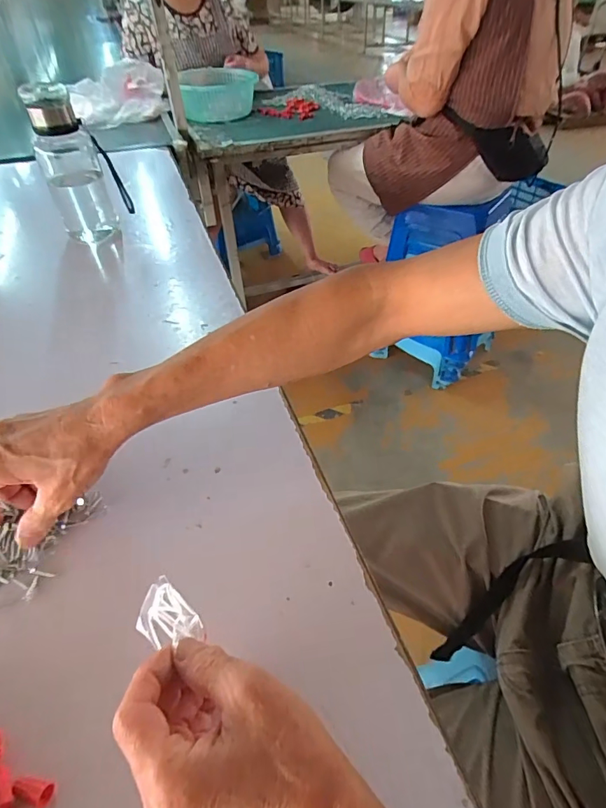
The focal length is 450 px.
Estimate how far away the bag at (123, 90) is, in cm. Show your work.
Edge pixels: (70, 102), (164, 83)
Actual span ≈ 27.5 cm
Span in the image = sqrt((164 - 70)^2 + (102 - 83)^2) = 96 px
Depth = focal length * actual span / span in the image = 450 * 27.5 / 96 = 128.9 cm
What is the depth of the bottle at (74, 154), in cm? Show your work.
Edge pixels: (34, 83), (103, 241)
Actual span ≈ 28.1 cm
Span in the image = sqrt((103 - 34)^2 + (241 - 83)^2) = 172 px
Depth = focal length * actual span / span in the image = 450 * 28.1 / 172 = 73.5 cm
